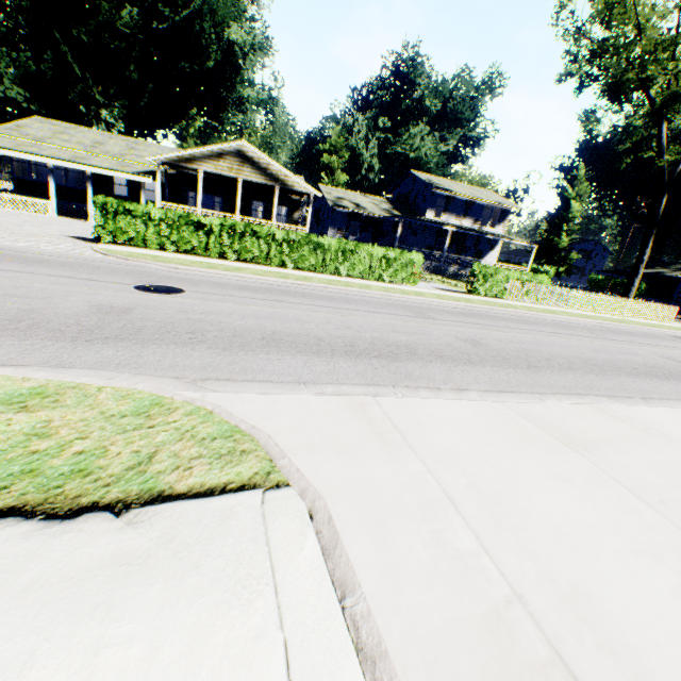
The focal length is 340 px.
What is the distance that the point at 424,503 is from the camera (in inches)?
111

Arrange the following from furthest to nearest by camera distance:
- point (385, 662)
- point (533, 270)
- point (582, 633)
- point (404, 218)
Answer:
1. point (533, 270)
2. point (404, 218)
3. point (582, 633)
4. point (385, 662)

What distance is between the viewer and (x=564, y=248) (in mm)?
56094

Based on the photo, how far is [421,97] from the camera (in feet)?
155

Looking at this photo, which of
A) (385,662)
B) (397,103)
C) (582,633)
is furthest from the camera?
(397,103)

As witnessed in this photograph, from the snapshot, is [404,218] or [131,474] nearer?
[131,474]

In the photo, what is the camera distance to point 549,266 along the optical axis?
174ft

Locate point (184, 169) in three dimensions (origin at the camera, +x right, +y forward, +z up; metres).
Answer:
(-10.93, 23.88, 11.97)

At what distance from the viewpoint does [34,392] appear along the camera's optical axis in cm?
329

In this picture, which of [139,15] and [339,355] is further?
[139,15]

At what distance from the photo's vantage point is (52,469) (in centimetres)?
243

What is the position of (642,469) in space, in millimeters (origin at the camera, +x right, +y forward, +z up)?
(3483, 3932, -1493)

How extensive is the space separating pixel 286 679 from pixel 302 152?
230ft

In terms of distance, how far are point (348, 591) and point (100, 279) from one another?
9205mm

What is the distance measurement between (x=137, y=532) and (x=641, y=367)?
39.0 ft

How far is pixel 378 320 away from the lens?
30.4 ft

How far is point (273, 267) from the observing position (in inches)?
620

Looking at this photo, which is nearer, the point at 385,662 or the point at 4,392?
the point at 385,662

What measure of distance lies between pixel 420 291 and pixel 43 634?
1673cm

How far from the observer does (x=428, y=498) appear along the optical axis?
2.88 meters

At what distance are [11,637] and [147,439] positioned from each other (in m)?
1.49

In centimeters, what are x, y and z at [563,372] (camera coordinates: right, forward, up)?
(487, 744, -71)

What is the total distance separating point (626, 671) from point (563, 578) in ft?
1.71
